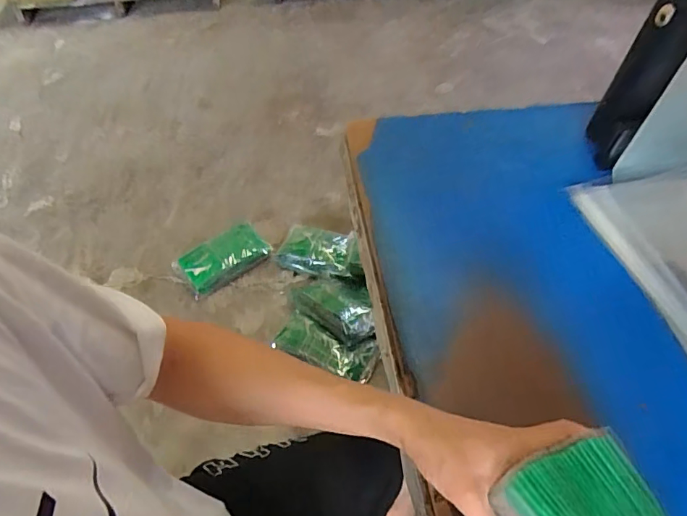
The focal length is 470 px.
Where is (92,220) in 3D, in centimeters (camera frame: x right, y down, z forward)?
(-88.5, -13.1, 160.7)

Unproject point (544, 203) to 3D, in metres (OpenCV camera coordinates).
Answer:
(0.269, -0.074, 0.650)

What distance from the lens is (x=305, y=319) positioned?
1.32 m

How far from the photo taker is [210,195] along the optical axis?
1.78m

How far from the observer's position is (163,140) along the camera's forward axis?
1.86 metres

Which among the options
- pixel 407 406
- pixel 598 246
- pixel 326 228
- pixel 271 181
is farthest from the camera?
pixel 271 181

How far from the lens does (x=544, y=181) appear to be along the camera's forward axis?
0.66 metres

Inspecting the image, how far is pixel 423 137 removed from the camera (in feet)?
2.25

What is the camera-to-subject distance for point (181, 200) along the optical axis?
1699 mm

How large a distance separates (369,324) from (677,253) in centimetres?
70.2

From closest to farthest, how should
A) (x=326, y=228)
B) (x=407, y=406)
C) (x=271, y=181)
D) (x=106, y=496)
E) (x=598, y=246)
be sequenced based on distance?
(x=106, y=496) < (x=407, y=406) < (x=598, y=246) < (x=326, y=228) < (x=271, y=181)

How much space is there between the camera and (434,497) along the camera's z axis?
42.9cm

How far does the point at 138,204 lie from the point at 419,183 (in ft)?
4.06

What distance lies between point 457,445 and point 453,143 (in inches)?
17.11

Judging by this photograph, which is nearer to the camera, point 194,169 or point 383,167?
point 383,167

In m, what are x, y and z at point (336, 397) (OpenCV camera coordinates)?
(-0.007, 0.125, 0.423)

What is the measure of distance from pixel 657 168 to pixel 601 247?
140 mm

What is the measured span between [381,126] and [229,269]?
87.1 centimetres

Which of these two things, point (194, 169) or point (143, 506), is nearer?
point (143, 506)

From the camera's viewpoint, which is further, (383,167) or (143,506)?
(383,167)

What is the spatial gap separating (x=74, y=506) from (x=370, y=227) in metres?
0.46

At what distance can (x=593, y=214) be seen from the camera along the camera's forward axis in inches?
24.97

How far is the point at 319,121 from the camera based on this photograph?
6.090ft
